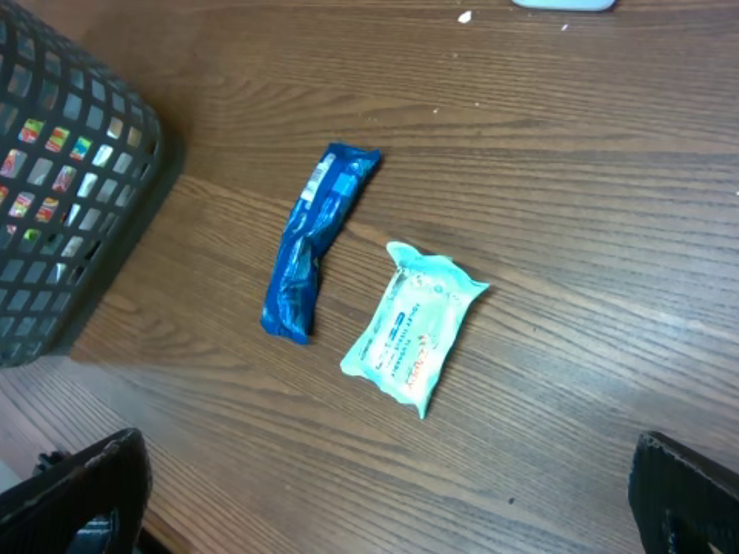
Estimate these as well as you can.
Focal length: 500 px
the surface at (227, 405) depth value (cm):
50
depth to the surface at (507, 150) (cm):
40
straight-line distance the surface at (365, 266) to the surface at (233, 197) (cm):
19
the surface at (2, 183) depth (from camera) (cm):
47
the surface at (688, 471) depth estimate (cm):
8
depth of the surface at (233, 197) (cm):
54
